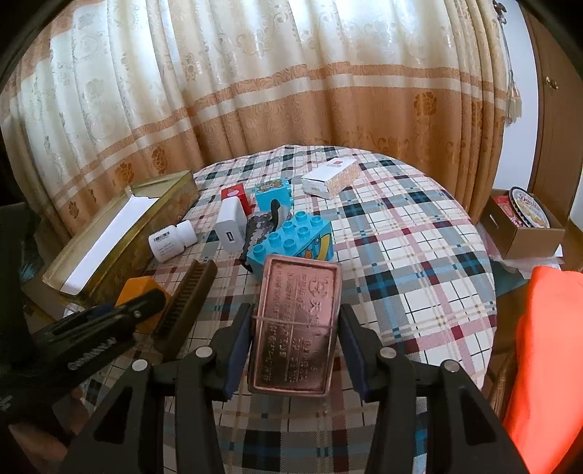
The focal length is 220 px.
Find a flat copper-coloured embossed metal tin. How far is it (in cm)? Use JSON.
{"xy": [296, 324], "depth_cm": 10.5}
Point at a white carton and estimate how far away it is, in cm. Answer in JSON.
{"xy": [330, 177], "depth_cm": 26.0}
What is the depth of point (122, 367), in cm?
13.3
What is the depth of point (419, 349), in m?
0.108
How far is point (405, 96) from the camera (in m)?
0.431
